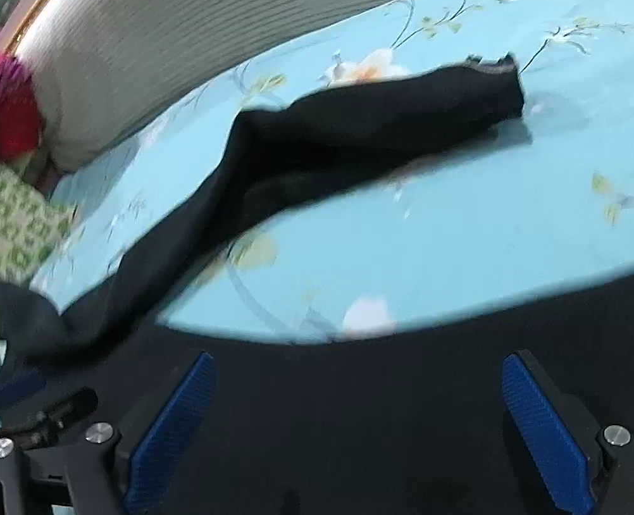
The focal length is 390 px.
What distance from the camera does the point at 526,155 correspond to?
0.205 m

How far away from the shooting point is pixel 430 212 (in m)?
0.224

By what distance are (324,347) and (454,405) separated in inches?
2.89

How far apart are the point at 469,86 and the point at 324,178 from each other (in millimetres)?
124

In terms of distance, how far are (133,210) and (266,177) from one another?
26.8 cm

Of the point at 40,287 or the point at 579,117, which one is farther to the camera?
the point at 40,287

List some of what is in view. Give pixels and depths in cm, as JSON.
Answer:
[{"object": "pants", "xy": [393, 410], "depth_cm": 14.8}, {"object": "diagonal leg", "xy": [361, 133], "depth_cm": 25.3}]

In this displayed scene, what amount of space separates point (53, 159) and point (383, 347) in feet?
3.088

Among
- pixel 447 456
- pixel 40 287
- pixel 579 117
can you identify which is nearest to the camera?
pixel 447 456

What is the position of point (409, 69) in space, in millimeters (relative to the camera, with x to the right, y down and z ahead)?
(91, -193, 356)

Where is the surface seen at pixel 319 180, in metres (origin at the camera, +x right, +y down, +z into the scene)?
(0.001, -0.057, 0.287)

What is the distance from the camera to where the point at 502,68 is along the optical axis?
19.8cm

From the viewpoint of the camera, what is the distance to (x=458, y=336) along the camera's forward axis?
154 millimetres

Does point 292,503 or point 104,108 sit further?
point 104,108

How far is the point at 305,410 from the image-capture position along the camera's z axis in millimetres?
171

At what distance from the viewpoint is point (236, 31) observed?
50.0cm

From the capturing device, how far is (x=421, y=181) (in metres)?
0.248

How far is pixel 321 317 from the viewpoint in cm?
21.8
